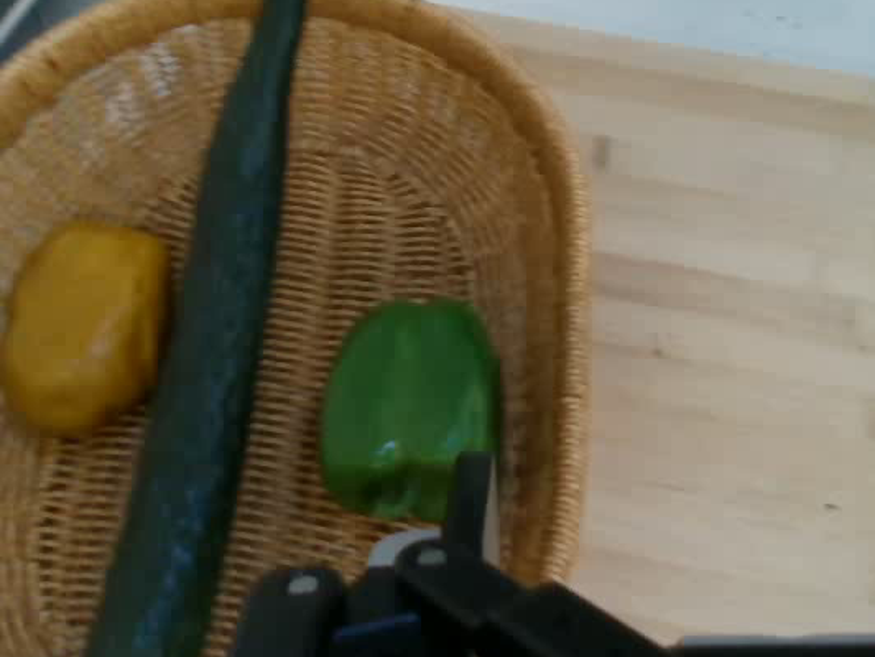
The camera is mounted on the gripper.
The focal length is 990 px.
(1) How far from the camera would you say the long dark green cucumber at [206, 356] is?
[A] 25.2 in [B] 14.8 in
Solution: [B] 14.8 in
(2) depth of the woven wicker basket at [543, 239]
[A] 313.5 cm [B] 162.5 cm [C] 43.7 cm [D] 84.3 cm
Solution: [C] 43.7 cm
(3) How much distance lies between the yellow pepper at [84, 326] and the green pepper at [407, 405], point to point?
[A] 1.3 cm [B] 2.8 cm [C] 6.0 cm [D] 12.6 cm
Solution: [D] 12.6 cm
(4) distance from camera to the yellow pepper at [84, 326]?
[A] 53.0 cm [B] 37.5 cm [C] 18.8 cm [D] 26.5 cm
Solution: [B] 37.5 cm
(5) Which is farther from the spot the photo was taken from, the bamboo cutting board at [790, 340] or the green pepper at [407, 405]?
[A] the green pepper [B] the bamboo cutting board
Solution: [B] the bamboo cutting board
